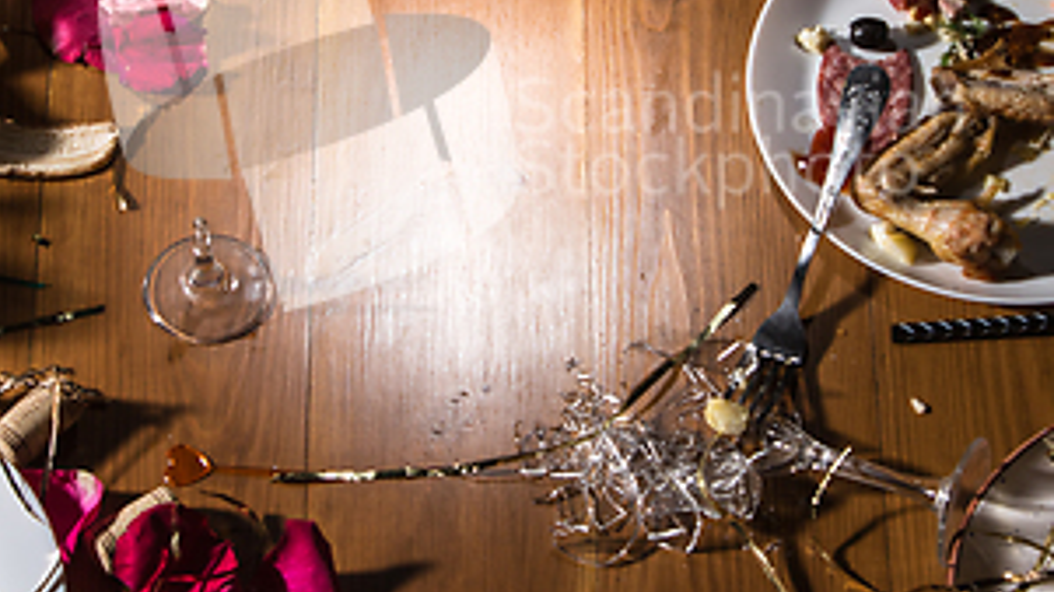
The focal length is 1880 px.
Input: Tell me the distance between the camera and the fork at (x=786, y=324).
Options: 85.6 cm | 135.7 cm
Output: 85.6 cm
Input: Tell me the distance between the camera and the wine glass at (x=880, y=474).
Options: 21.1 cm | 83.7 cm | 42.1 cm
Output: 83.7 cm
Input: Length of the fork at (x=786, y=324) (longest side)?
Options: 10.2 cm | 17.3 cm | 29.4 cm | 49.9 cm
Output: 17.3 cm
